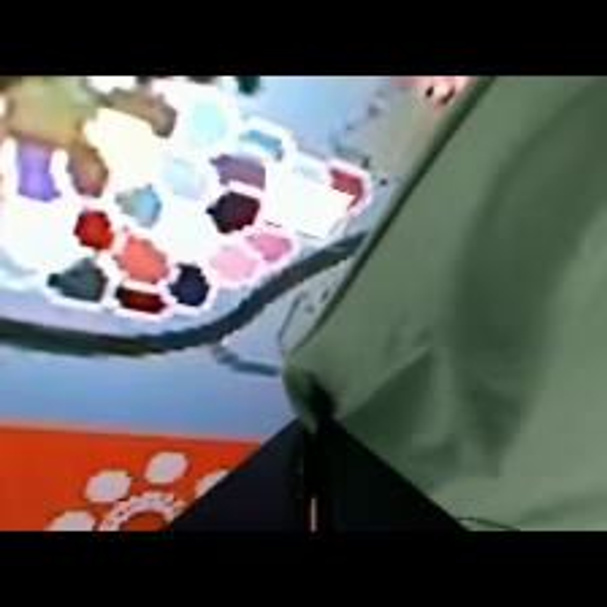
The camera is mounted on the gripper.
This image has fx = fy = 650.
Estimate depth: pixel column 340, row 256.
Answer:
19.8 cm
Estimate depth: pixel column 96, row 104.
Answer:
14.8 cm
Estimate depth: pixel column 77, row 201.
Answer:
15.9 cm
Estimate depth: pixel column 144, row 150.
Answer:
15.8 cm
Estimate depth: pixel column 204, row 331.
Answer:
19.4 cm
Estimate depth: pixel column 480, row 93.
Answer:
18.4 cm
